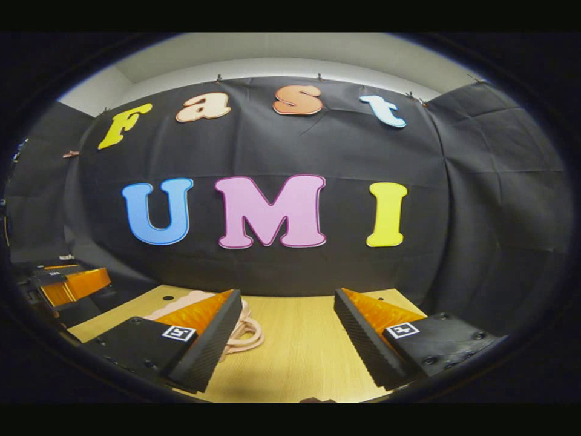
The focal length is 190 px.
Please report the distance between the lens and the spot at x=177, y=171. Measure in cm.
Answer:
61.0
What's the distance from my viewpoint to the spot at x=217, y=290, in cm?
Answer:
67.3
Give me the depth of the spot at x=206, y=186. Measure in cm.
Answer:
62.3
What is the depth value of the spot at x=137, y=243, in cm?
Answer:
56.2
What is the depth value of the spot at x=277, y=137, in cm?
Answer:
61.0
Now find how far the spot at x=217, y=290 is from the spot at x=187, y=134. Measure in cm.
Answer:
77.2
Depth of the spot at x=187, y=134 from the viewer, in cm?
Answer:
59.4
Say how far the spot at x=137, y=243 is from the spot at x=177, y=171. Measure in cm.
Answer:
39.5
